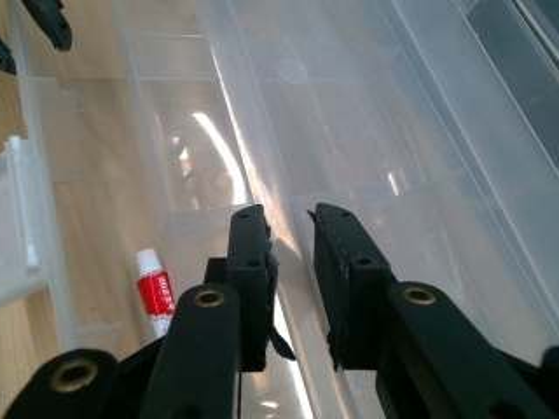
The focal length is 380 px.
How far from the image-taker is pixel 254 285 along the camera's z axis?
78 mm

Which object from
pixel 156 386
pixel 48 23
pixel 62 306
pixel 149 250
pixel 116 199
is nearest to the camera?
pixel 156 386

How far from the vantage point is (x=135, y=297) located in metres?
0.24

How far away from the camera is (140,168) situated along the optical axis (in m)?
0.29

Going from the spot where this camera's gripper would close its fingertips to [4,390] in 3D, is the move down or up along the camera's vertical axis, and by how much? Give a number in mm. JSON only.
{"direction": "down", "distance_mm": 92}

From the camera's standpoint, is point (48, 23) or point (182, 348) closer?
point (182, 348)

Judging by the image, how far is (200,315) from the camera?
0.217ft

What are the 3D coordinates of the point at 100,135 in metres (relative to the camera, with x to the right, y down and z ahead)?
(-0.138, -0.057, 0.284)

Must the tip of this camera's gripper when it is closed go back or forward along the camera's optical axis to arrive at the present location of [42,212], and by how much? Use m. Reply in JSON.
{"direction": "forward", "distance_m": 0.040}

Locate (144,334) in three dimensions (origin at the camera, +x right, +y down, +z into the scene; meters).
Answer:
(-0.087, 0.080, 0.238)

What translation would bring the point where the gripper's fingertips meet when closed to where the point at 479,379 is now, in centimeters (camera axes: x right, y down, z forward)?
(2.5, 1.7, -5.9)

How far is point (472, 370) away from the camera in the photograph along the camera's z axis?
56 mm

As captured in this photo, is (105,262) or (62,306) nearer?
(62,306)

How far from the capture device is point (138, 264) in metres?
0.24

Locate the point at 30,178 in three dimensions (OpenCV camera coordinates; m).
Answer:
(-0.108, -0.013, 0.157)

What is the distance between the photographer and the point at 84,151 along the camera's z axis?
273 mm

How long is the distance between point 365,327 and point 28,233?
14.0 centimetres

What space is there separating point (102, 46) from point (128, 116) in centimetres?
7.6

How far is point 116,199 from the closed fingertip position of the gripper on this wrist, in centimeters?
19.7

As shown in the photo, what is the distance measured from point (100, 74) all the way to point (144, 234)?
0.485ft

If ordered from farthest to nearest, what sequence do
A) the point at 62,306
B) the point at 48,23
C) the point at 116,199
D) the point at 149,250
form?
1. the point at 116,199
2. the point at 149,250
3. the point at 48,23
4. the point at 62,306

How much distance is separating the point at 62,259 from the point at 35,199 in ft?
0.09

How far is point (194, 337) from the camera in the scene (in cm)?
6.1

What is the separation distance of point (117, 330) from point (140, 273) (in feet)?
0.13

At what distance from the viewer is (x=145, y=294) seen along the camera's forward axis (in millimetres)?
232

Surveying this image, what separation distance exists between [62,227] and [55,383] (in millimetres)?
222

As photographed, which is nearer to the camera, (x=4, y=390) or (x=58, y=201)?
(x=4, y=390)
